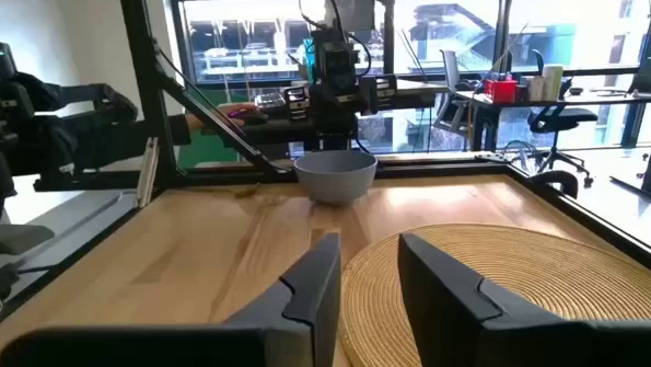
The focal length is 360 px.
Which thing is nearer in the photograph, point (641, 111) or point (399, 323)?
point (399, 323)

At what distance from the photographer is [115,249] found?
0.515 metres

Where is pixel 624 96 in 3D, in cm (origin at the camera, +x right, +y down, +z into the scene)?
(194.5, -56.3, 220.8)

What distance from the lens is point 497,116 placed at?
273.0 cm

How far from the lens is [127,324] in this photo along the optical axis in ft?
1.186

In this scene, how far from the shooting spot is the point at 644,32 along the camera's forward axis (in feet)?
10.448

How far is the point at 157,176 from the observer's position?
0.745 m

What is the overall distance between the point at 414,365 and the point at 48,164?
2.854 feet

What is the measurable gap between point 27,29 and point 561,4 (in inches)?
170.13

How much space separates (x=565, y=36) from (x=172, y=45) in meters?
3.674

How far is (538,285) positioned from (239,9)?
11.632ft

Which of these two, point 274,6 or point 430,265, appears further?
point 274,6

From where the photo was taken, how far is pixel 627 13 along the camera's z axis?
3.134m

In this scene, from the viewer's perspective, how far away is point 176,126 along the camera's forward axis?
0.800 meters

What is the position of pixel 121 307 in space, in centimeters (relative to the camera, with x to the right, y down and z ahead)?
(-21.9, 13.3, 38.9)

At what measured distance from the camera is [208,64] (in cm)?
347.5

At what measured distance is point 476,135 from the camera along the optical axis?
2.547 meters

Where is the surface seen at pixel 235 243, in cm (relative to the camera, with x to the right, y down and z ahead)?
(-12.7, 8.6, 51.3)

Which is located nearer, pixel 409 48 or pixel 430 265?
pixel 430 265

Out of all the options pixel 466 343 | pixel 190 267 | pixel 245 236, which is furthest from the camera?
pixel 245 236

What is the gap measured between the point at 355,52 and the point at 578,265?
426mm

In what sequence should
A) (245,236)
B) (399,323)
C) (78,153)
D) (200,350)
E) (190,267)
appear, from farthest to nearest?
1. (78,153)
2. (245,236)
3. (190,267)
4. (399,323)
5. (200,350)

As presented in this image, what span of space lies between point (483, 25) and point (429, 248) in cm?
381.6
